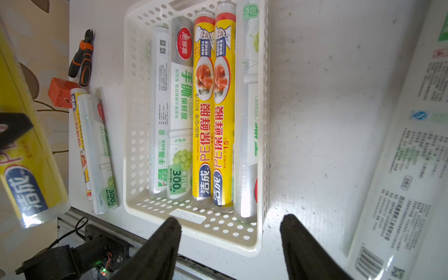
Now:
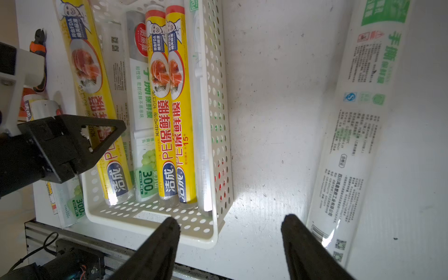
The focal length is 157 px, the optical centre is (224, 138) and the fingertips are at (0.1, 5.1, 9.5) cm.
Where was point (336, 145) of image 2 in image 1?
[399, 165]
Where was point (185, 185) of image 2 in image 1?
[222, 188]
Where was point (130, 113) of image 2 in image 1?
[169, 113]
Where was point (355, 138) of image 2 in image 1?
[424, 159]
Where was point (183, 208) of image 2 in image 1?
[217, 211]
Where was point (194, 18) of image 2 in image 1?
[247, 26]
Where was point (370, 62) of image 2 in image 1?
[447, 80]
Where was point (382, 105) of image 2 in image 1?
out of view
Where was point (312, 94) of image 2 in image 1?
[365, 108]
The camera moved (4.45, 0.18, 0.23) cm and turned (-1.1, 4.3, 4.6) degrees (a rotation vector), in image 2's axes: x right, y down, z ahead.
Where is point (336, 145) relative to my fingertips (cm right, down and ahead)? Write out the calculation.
Same point in image 1: (399, 165)
Lens distortion: small
Without the rotation = (399, 165) rotated by (1.1, -4.3, -4.6) degrees = (376, 147)
Disparity in x = 376 - 336 = 40 px
Pixels from centre = 376 - 224 = 152 px
Depth = (focal length · move right - pixels from centre · move ahead) / disparity = (157 · 4.45 - 152 · 0.23) / 40 = (698.65 - 34.96) / 40 = 663.69 / 40 = 16.6 cm
Right of the camera = (x - centre x) · depth / focal length = (336 - 224) · 16.6 / 157 = 11.8 cm
Down from the camera = (y - centre y) · depth / focal length = (145 - 138) · 16.6 / 157 = 0.7 cm
Offset = (right, down, depth) - fingertips = (11.8, 0.7, 16.6) - (0.1, 5.1, 9.5) = (11.7, -4.4, 7.1) cm
Between the fingers? no
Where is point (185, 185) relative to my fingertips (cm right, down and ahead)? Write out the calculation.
Same point in image 1: (222, 188)
Lens distortion: small
Without the rotation = (222, 188) rotated by (1.1, -4.3, -4.6) degrees = (214, 185)
Disparity in x = 214 - 185 = 29 px
Pixels from centre = 214 - 224 = -10 px
Depth = (focal length · move right - pixels from centre · move ahead) / disparity = (157 · 4.45 - (-10) · 0.23) / 29 = (698.65 - (-2.3)) / 29 = 700.95 / 29 = 24.2 cm
Right of the camera ≈ -6.1 cm
Down from the camera ≈ 6.8 cm
Offset = (right, down, depth) - fingertips = (-6.1, 6.8, 24.2) - (0.1, 5.1, 9.5) = (-6.2, 1.7, 14.7) cm
Between the fingers? no
